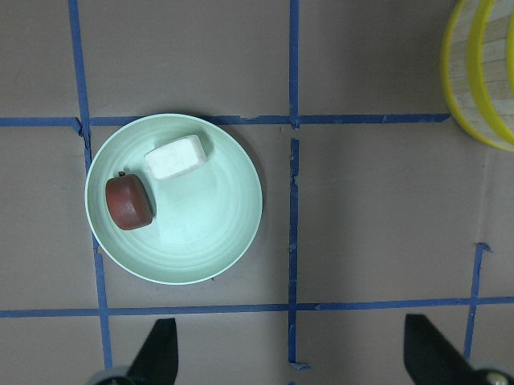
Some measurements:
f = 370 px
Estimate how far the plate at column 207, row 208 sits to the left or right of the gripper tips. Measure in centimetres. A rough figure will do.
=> left: 8 cm
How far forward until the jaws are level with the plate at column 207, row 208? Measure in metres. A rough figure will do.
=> 0.29 m
